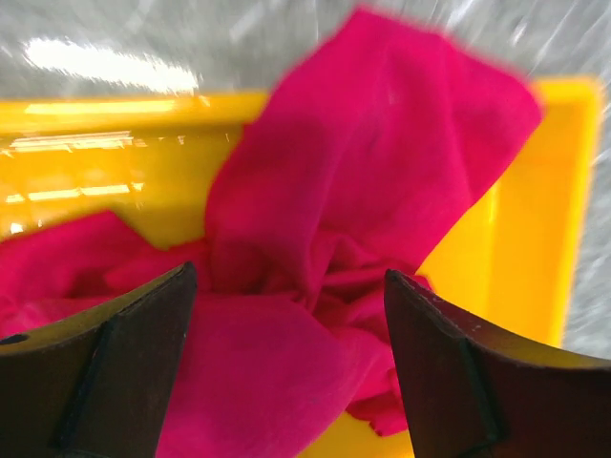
Given pixel (469,214) and pixel (553,168), return the one farther from the camera.
=> pixel (469,214)
Tell me which of pixel (561,35) and pixel (198,340) is more distant from the lens.
=> pixel (561,35)
Tell me if pixel (102,347) is nearer to the camera than 4 centimetres. Reply YES or NO.
=> NO.
Length of the straight line joining pixel (469,214) and pixel (561,35) (centimeters)?
=> 14.3
distance from pixel (198,340) to pixel (102,347) (centimeters)?
=> 7.6
Based on this photo, what's the distance between pixel (598,153) and pixel (158,438) (centimeters)?
=> 37.2
